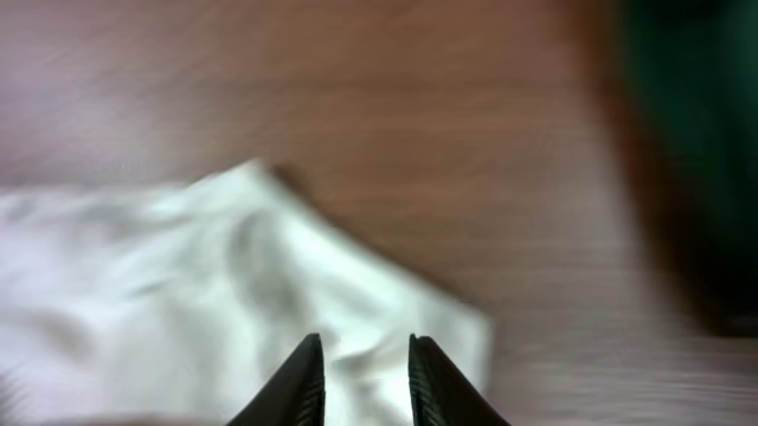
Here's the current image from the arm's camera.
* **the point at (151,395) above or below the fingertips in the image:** Below
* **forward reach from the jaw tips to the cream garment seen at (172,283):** 65 mm
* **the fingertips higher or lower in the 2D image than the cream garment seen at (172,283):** Lower
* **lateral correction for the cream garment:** Left
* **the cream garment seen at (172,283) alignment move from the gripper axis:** 88 mm left, 25 mm down
